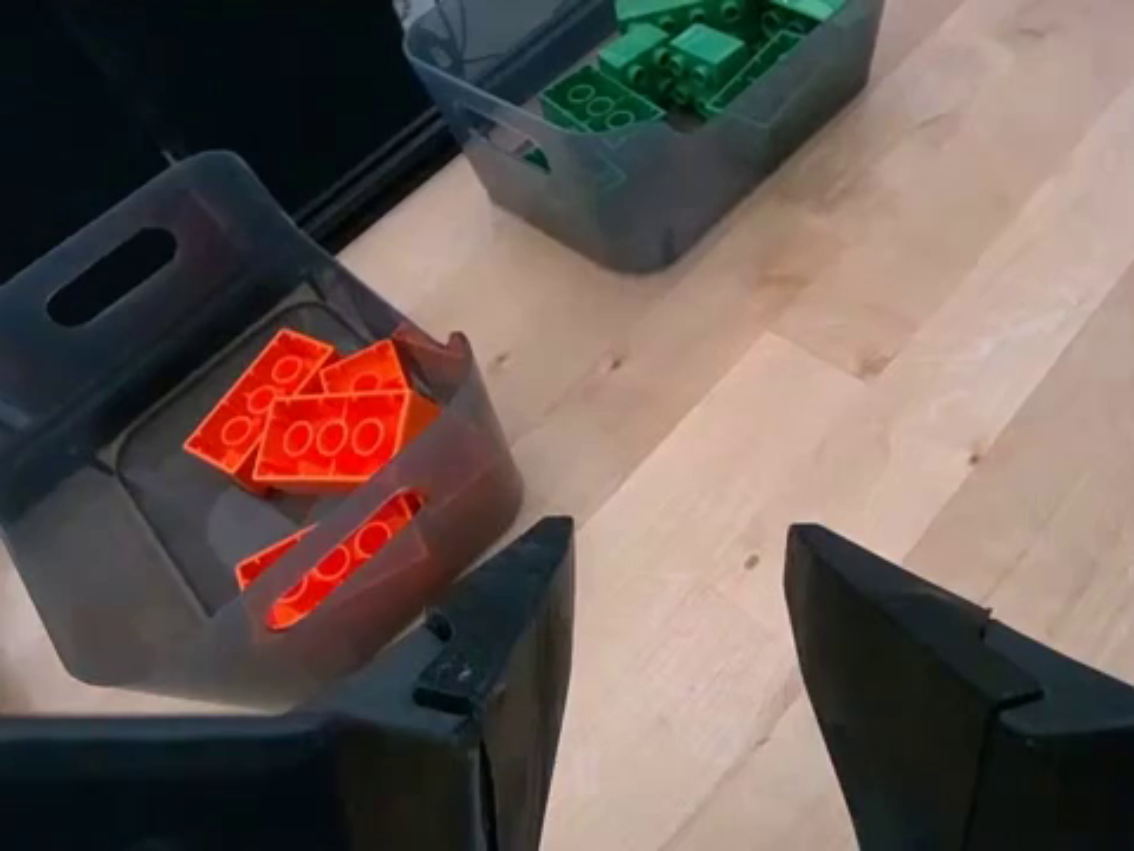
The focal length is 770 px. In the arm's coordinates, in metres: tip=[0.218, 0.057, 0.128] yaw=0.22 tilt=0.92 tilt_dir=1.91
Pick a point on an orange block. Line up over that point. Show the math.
Orange block: at (225, 438)
Going straight down, the gripper lands at: (719, 749)
Error right in the picture ≈ -0.182 m
Error up in the picture ≈ 0.116 m
Picture right, in the arm's axes = (cos(yaw), sin(yaw)) = (cos(0.22), sin(0.22)) = (0.976, 0.218)
Picture up, in the arm's axes = (-sin(yaw), cos(yaw)) = (-0.218, 0.976)
Move = error right × picture right + error up × picture up = -0.182 × (0.976, 0.218) + 0.116 × (-0.218, 0.976) = (-0.203, 0.074) m
Target = tip + move = (0.218, 0.057) + (-0.203, 0.074) = (0.015, 0.131) m
Distance to move = √((-0.203)² + 0.074²) = 0.216 m
Lined up already (within 0.02 m)? 0.216 ≥ 0.02, so no
